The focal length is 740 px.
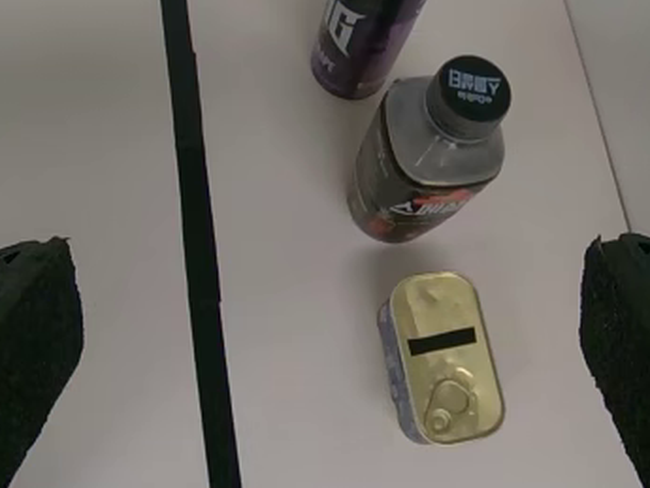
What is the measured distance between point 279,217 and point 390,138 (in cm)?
12.7

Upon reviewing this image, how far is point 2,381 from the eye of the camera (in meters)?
0.09

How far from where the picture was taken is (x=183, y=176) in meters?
0.49

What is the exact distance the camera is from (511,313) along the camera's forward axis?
0.50m

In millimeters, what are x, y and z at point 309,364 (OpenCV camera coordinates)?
(-8, 75, 470)

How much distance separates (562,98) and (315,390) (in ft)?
0.97

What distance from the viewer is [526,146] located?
545 mm

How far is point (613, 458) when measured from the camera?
484 mm

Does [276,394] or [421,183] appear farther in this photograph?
[276,394]

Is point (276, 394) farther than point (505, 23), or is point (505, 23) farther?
point (505, 23)

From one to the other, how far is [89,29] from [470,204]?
290 mm

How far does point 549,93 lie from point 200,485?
0.38 metres

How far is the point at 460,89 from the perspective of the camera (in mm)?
355

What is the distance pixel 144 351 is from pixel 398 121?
8.11 inches

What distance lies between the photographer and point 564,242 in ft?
1.73

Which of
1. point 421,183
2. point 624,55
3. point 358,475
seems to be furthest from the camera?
point 624,55

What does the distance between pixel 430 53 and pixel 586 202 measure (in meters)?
0.16

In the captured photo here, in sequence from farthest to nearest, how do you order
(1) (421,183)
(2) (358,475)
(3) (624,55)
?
(3) (624,55) → (2) (358,475) → (1) (421,183)

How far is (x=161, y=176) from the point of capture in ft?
1.61

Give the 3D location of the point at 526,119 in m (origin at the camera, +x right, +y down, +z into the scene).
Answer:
(0.154, -0.095, 0.552)

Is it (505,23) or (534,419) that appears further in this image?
(505,23)

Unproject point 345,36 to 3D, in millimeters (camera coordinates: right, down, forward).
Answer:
(13, -130, 459)

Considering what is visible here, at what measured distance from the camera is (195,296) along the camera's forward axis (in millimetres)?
471
